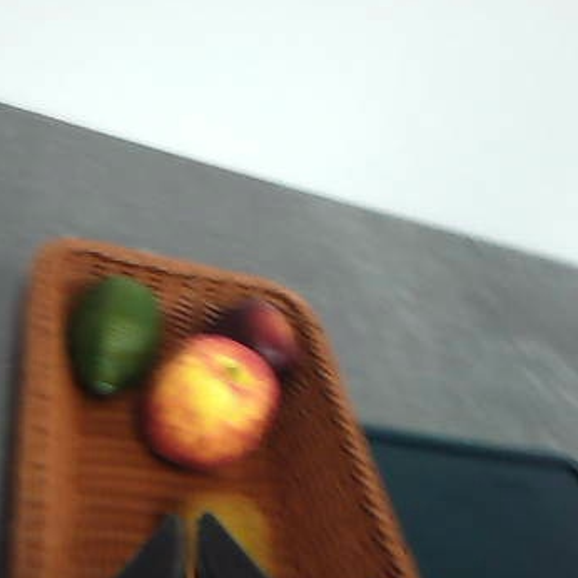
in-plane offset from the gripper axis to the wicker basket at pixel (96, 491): 52 millimeters left, then 140 millimeters down
